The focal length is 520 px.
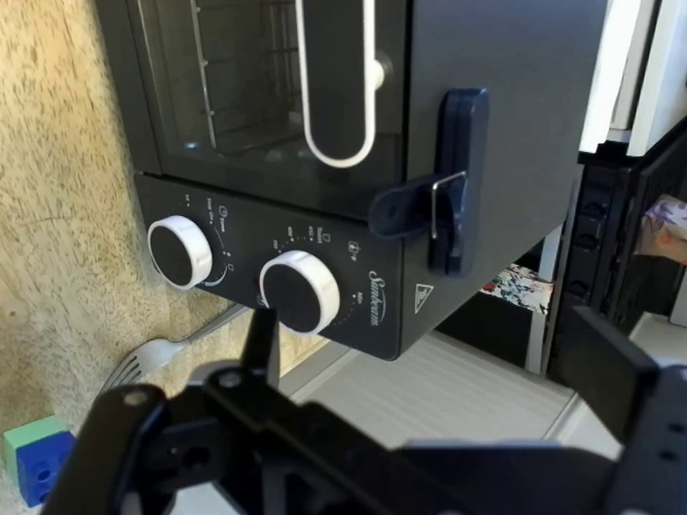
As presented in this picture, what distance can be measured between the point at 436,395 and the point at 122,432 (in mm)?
1916

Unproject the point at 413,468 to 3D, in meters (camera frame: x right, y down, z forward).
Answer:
(0.010, 0.032, 0.079)

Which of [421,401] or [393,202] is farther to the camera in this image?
[421,401]

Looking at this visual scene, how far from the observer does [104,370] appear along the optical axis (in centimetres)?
36.8

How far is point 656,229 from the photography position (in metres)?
1.538

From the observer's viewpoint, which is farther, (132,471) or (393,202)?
(393,202)

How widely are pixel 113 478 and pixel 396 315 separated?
0.558 ft

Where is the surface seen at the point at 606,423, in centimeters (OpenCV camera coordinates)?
(6.8, 4.3, 13.7)

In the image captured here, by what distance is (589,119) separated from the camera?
47.5 centimetres

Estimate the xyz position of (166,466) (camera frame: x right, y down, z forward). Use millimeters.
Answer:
(-37, 44, 109)

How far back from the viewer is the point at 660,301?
219.4 centimetres

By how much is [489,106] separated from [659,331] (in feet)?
7.660

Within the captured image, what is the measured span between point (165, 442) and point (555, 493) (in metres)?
0.073

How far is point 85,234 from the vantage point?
0.325 meters

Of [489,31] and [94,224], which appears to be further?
[94,224]

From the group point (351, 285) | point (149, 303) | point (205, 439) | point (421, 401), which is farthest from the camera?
point (421, 401)

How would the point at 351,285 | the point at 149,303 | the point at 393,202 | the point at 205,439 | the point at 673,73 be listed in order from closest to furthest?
1. the point at 205,439
2. the point at 393,202
3. the point at 351,285
4. the point at 149,303
5. the point at 673,73

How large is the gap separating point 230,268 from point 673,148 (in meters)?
1.704

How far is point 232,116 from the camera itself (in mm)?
270

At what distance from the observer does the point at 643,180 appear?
1.434m

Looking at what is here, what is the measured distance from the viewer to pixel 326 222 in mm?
239

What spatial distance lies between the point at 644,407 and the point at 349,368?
2015mm

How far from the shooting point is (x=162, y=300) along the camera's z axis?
1.260 ft
